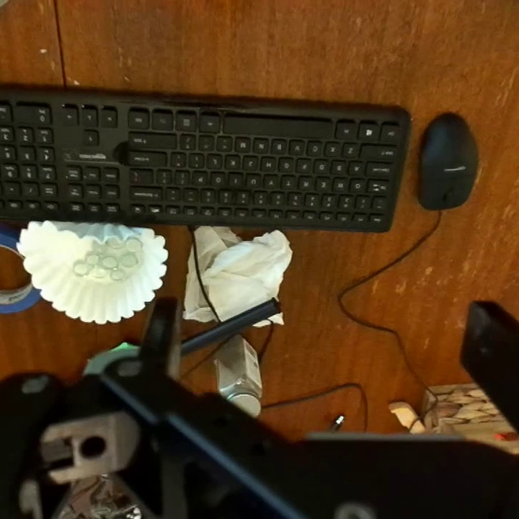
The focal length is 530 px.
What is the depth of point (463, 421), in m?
0.737
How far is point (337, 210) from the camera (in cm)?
58.9
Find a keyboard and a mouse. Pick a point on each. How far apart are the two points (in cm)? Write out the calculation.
Keyboard: at (131, 159), depth ~ 54.8 cm
Mouse: at (448, 161), depth ~ 56.6 cm
Offset across the image ~ 33.6 cm
Depth offset = 56.6 - 54.8 = 1.8 cm
Total distance = sqrt(offset across the image**2 + depth offset**2) = sqrt(33.6**2 + 1.8**2) = 33.6 cm
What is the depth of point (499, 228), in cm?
64.1
